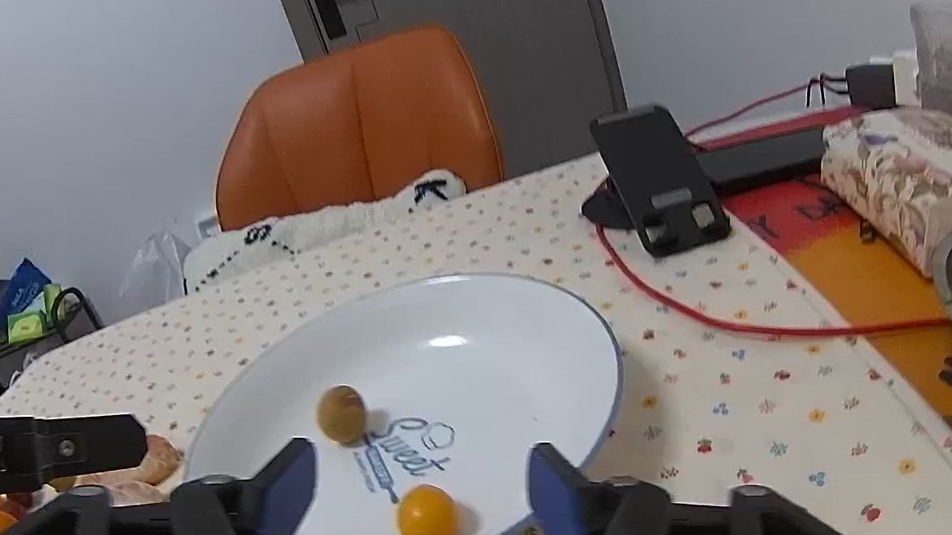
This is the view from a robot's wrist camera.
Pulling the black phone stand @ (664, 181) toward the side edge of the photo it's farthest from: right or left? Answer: left
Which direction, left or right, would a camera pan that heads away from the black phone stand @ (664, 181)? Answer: left
